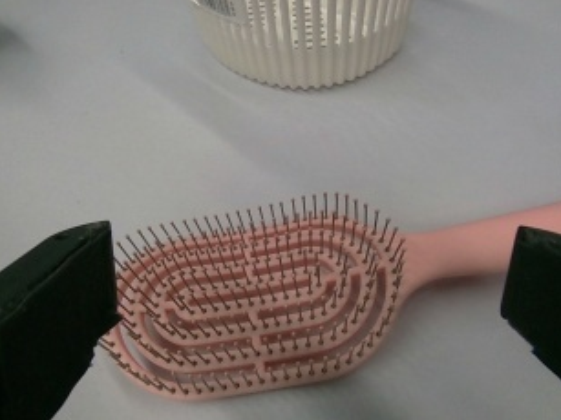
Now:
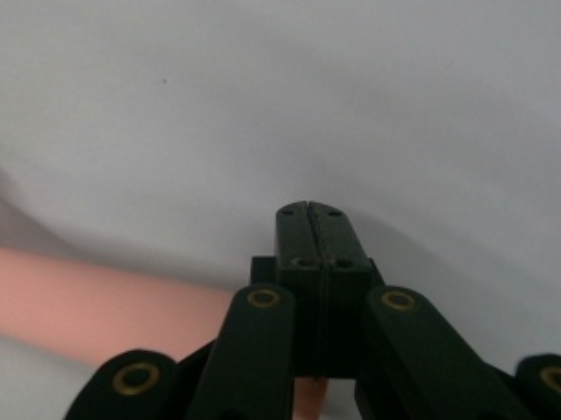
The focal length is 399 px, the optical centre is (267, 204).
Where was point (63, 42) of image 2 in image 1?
[442, 201]
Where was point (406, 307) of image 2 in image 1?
on the gripper
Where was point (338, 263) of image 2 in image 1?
on the gripper
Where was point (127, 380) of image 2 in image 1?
on the gripper
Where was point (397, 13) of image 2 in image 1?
out of view
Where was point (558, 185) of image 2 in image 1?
out of view
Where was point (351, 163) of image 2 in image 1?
out of view
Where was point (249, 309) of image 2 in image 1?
on the gripper
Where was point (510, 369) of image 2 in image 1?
out of view
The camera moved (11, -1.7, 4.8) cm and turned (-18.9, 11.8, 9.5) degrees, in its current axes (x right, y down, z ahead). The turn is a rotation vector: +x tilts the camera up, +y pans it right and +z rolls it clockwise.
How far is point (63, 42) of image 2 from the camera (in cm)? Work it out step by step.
Match in image 1: (442, 201)
Lens distortion: small
With the camera's turn undone = (442, 201) rotated by (18.9, -11.8, -9.5) degrees = (345, 46)
Disparity in x = 345 - 63 = 282 px
Pixels from centre = 345 - 267 = 78 px
Depth = (focal length * move right - pixels from centre * move ahead) / disparity = (399 * 11 - 78 * 4.8) / 282 = (4389 - 374.4) / 282 = 4014.6 / 282 = 14.2 cm
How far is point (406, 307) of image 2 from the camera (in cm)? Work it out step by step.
Match in image 1: it moves with the camera, so can't triangulate
Depth ~ 6.9 cm
